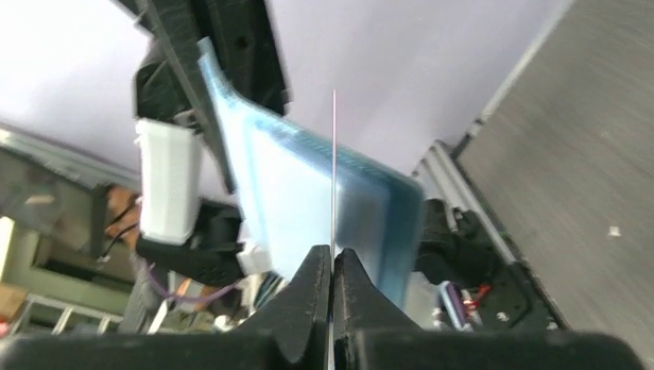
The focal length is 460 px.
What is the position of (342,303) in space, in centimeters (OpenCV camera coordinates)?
(0.3, 2.4, 9.3)

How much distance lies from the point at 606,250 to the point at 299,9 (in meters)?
0.529

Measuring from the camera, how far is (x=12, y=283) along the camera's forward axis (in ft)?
12.569

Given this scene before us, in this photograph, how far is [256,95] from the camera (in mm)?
294

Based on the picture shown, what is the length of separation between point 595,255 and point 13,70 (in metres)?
0.834

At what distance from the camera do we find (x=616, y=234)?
1.486 feet

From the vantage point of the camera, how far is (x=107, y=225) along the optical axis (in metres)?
0.749

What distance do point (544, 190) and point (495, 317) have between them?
0.169 m

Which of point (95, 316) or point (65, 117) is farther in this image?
point (95, 316)

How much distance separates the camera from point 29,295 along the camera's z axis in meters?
3.858

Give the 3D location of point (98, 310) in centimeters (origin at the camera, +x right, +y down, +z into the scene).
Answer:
(-198.5, 109.6, 399.8)

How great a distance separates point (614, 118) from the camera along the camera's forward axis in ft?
1.664

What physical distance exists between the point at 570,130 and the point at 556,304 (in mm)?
219

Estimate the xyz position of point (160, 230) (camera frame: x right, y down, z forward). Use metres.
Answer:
(-0.188, 0.051, 0.524)

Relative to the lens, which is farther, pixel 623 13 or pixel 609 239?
pixel 623 13

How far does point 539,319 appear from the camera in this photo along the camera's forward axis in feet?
1.622

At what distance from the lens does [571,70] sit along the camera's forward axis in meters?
0.599

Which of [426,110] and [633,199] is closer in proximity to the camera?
[633,199]

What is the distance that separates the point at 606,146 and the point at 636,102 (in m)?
0.054

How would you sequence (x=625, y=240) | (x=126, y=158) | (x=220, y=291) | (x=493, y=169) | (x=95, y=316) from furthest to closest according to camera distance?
1. (x=95, y=316)
2. (x=126, y=158)
3. (x=493, y=169)
4. (x=220, y=291)
5. (x=625, y=240)

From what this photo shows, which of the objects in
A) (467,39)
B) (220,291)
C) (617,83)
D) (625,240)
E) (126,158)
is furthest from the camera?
(126,158)

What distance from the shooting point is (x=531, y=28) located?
752 mm

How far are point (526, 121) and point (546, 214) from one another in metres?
0.158
